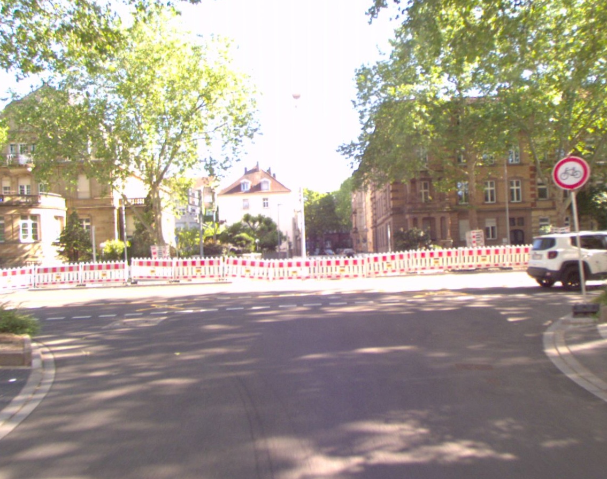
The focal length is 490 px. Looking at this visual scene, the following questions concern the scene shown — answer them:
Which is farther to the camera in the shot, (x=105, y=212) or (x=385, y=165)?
(x=105, y=212)

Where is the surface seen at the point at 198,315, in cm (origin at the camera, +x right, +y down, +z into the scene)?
(-275, 204, 1295)

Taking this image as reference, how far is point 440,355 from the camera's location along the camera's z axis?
725cm

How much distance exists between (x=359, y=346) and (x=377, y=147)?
28428mm

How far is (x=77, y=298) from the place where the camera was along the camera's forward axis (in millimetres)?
19315

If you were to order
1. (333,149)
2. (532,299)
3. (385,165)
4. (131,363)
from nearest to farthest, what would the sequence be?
(131,363), (532,299), (385,165), (333,149)

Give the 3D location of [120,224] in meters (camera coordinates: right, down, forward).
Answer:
(-17.15, -1.40, 46.44)

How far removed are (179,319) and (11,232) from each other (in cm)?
3605

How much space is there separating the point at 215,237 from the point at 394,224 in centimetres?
1634

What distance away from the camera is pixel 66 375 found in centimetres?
733

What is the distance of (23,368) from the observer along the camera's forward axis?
25.0 feet

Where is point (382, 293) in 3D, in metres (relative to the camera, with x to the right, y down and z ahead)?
(2.71, 1.83, 16.23)

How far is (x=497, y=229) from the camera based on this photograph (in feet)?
152

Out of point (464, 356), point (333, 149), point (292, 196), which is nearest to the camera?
point (464, 356)

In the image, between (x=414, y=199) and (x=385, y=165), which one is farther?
(x=414, y=199)

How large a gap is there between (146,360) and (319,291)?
10354mm

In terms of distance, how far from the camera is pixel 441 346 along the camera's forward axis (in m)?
7.91

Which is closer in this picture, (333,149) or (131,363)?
(131,363)

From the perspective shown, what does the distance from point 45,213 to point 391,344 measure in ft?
139

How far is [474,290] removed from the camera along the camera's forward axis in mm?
16024

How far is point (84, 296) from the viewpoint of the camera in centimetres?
1978

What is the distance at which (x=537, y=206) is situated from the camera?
152 feet

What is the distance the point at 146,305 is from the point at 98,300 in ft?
10.7
